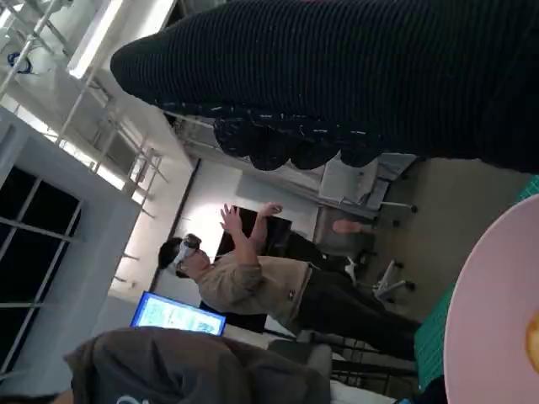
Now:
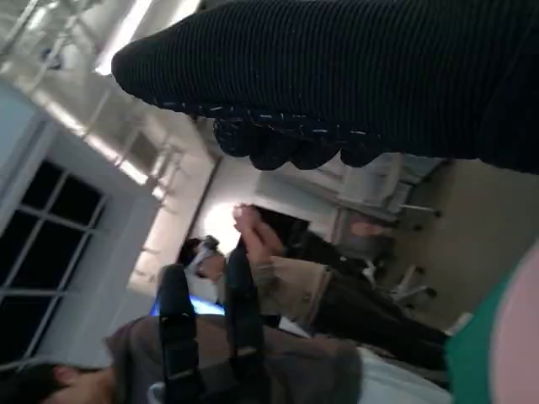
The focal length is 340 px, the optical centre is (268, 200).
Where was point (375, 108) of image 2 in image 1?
on the gripper
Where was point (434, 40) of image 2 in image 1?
on the gripper
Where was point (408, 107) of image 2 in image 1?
on the gripper
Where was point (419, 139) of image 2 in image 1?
on the gripper
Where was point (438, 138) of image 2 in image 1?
on the gripper
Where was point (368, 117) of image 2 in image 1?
on the gripper
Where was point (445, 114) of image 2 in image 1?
on the gripper
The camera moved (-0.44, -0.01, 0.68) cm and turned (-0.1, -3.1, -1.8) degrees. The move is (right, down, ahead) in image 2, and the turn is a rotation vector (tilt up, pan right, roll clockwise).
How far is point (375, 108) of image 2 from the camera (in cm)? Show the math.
Same point in image 1: it moves with the camera, so can't triangulate
Depth ≈ 6.5 cm
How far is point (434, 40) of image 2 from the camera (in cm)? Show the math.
Same point in image 1: it moves with the camera, so can't triangulate
Depth ≈ 5.8 cm
